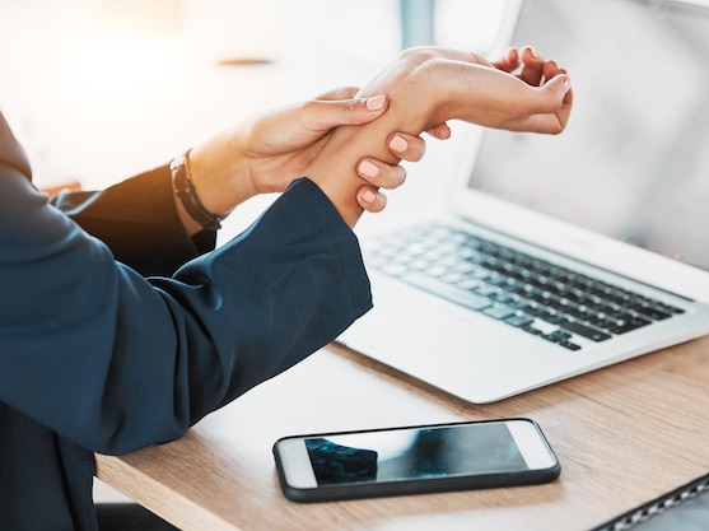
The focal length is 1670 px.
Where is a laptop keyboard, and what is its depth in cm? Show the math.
Position in the image: (513, 287)
Endpoints: (365, 246), (681, 312)
Apparent size = √((681 − 365)² + (312 − 246)²) = 323 px
True size ≈ 21.3 cm
Distance = focal length × true size / apparent size = 1670 × 21.3 / 323 = 110.1 cm
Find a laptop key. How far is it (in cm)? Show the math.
Position in the image: (584, 330)
Endpoints: (559, 322), (610, 338)
Apparent size = √((610 − 559)² + (338 − 322)²) = 53 px
True size ≈ 3.3 cm
Distance = focal length × true size / apparent size = 1670 × 3.3 / 53 = 104.0 cm
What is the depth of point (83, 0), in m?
1.370
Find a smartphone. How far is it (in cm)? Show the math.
Position in the image: (414, 459)
Endpoints: (276, 466), (551, 451)
Apparent size = √((551 − 276)² + (466 − 451)²) = 275 px
True size ≈ 14.4 cm
Distance = focal length × true size / apparent size = 1670 × 14.4 / 275 = 87.4 cm
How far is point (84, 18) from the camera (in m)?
1.375
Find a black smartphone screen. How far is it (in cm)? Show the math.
Position in the image: (414, 453)
Endpoints: (309, 459), (516, 448)
Apparent size = √((516 − 309)² + (459 − 448)²) = 207 px
True size ≈ 10.9 cm
Distance = focal length × true size / apparent size = 1670 × 10.9 / 207 = 87.9 cm
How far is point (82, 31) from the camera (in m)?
1.377
